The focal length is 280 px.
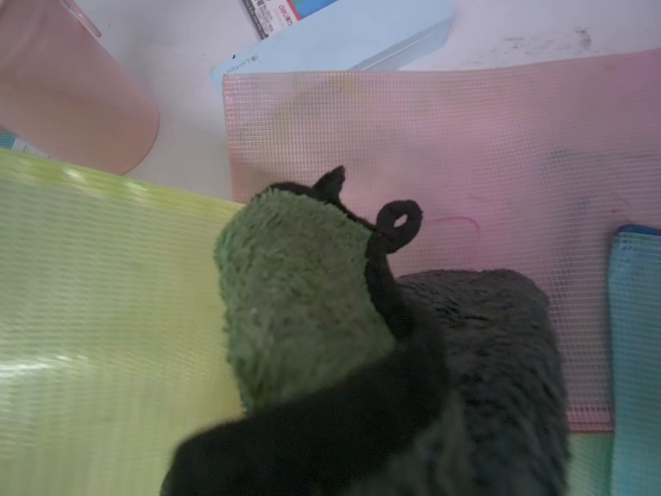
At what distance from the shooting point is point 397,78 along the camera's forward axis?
0.232m

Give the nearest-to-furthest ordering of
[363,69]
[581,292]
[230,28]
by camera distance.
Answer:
1. [581,292]
2. [363,69]
3. [230,28]

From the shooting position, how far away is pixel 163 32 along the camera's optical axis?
10.58 inches

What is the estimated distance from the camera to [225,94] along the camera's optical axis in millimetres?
214

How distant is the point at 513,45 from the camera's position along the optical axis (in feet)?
0.781

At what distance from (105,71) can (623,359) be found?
381mm

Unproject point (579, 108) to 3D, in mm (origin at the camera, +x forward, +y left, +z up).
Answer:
(220, -184, 97)

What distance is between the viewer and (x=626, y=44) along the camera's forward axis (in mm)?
232

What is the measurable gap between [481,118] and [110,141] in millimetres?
292

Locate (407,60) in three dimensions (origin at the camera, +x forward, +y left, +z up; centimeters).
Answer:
(23.5, -6.3, 14.4)

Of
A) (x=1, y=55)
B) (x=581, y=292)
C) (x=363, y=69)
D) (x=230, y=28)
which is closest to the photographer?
(x=1, y=55)

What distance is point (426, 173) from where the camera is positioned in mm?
215

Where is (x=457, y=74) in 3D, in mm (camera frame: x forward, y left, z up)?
(232, -102, 131)

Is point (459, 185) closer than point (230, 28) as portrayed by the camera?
Yes

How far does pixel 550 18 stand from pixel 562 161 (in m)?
0.123

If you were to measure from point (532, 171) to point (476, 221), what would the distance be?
54mm

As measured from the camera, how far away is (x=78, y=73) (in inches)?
6.73

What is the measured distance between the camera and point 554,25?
0.789 ft

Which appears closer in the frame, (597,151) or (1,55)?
(1,55)

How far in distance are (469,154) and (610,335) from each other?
0.137 metres

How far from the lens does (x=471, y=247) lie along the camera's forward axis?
201mm

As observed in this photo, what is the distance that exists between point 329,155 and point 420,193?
0.075m

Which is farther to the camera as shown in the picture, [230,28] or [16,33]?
[230,28]
